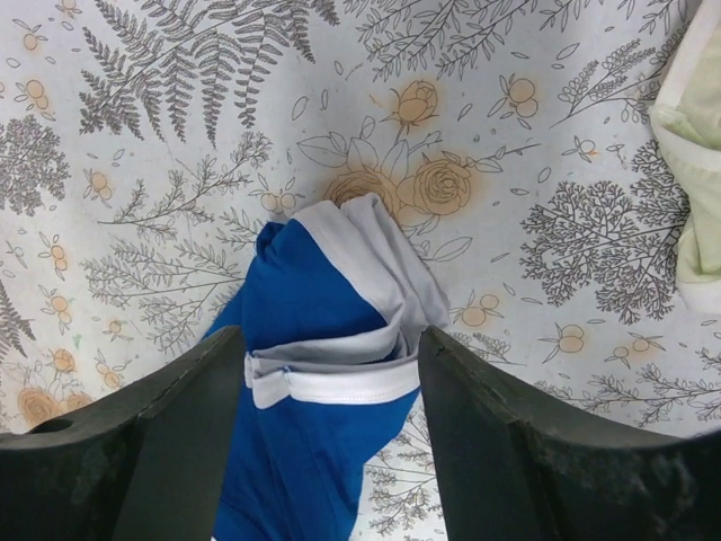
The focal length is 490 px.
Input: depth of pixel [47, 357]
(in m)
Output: I'd estimate 0.32 m.
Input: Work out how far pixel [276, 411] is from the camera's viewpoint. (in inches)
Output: It's 10 in away.
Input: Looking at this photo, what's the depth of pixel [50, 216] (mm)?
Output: Its depth is about 285 mm.
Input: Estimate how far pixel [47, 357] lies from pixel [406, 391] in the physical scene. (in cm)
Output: Looks like 25 cm.
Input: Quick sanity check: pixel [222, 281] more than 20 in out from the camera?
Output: No
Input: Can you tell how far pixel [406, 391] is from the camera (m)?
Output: Depth: 0.24 m.
